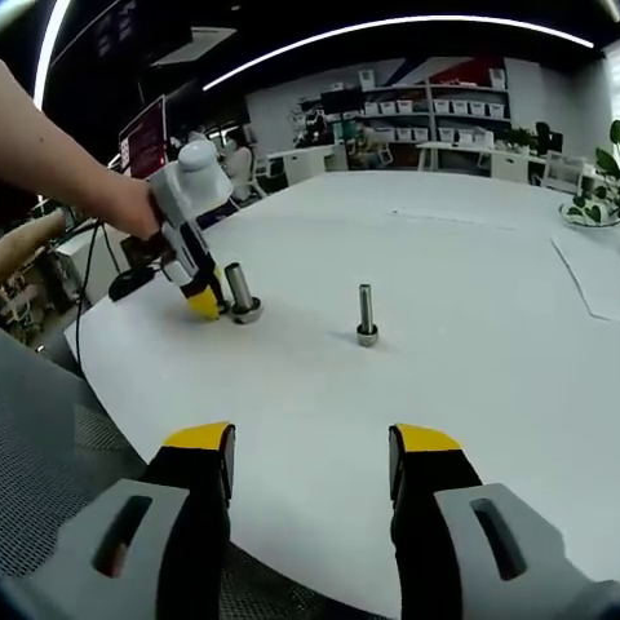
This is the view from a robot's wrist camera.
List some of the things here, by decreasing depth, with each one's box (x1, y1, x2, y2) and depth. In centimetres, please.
- white storage bin: [359, 70, 376, 90]; 376.9 cm
- black monitor: [320, 88, 364, 114]; 363.6 cm
- white storage bin: [434, 99, 450, 114]; 349.4 cm
- white storage bin: [469, 102, 487, 116]; 311.2 cm
- black monitor: [119, 96, 168, 178]; 61.7 cm

